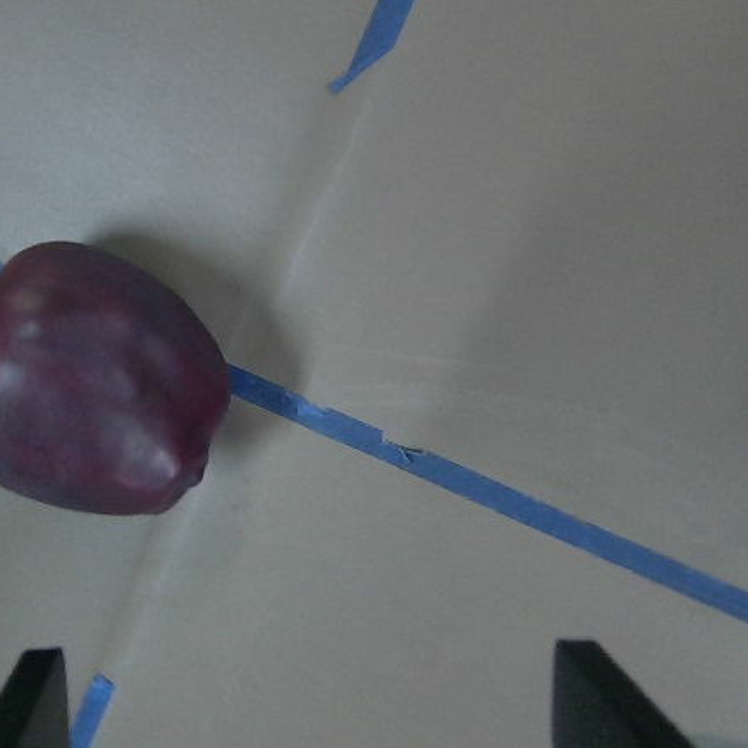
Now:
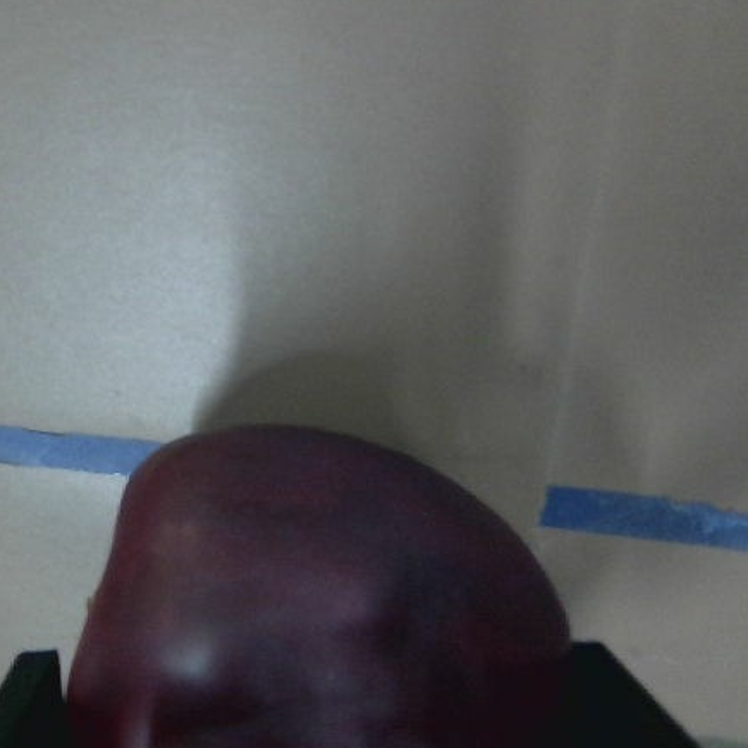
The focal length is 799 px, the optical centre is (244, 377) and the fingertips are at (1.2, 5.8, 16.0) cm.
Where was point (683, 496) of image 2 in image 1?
[294, 389]
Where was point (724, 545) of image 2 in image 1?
[306, 425]
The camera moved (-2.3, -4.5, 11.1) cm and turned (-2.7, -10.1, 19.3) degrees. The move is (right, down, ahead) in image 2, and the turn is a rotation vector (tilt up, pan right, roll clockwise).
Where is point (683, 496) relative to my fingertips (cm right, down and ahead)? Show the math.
In image 1: (294, 389)
Lens distortion: small
Corrected for the turn = (294, 389) rotated by (2.7, 10.1, -19.3) degrees = (431, 310)
Shift in x = 431 - 683 = -252 px
Pixels from centre = 431 - 244 = 187 px
Depth = (focal length * move right - pixels from centre * move ahead) / shift = (799 * (-2.3) - 187 * 11.1) / (-252) = (-1837.7 - 2075.7) / (-252) = -3913.4 / (-252) = 15.5 cm
Right of the camera = (x - centre x) * depth / focal length = (683 - 244) * 15.5 / 799 = 8.5 cm
Down from the camera = (y - centre y) * depth / focal length = (496 - 377) * 15.5 / 799 = 2.3 cm
From the fingertips = (right, down, depth) - fingertips = (8.5, 2.3, 15.5) - (1.2, 5.8, 16.0) = (7.3, -3.5, -0.5) cm
Between the fingers? no
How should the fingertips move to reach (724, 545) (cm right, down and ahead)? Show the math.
In image 1: (306, 425)
Lens distortion: small
Corrected for the turn = (306, 425) rotated by (2.7, 10.1, -19.3) degrees = (455, 341)
Shift in x = 455 - 724 = -269 px
Pixels from centre = 455 - 244 = 211 px
Depth = (focal length * move right - pixels from centre * move ahead) / shift = (799 * (-2.3) - 211 * 11.1) / (-269) = (-1837.7 - 2342.1) / (-269) = -4179.8 / (-269) = 15.5 cm
Right of the camera = (x - centre x) * depth / focal length = (724 - 244) * 15.5 / 799 = 9.3 cm
Down from the camera = (y - centre y) * depth / focal length = (545 - 377) * 15.5 / 799 = 3.3 cm
From the fingertips = (right, down, depth) - fingertips = (9.3, 3.3, 15.5) - (1.2, 5.8, 16.0) = (8.1, -2.5, -0.5) cm
Between the fingers? no
